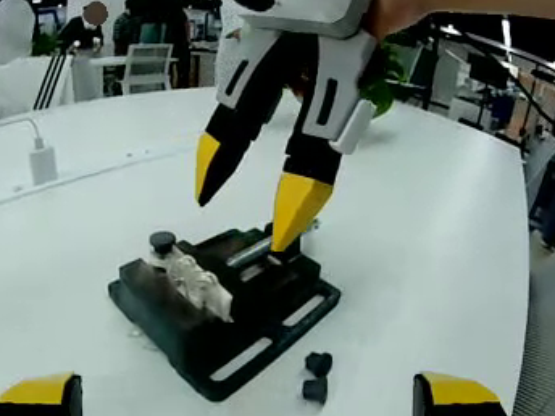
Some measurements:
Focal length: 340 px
Distance of the surface at <268, 36> from the lens? Answer in inches. Roughly is fine. Just the number. -> 8
Find the depth of the surface at <110, 292>. Answer in inches. Roughly is fine. Just the number. -> 10
Okay, the surface at <225, 149> versus the surface at <339, 231>: which one's closer to the camera? -> surface at <225, 149>
The surface at <491, 376>: less than 20 in from camera? -> yes
Taking 30 in as the threshold, is the surface at <265, 260> beyond it from the camera? -> no
How far apart, point to point, are the surface at <339, 231> and the surface at <225, 149>? Answer in inches. Roughly is fine. Just the number. -> 9
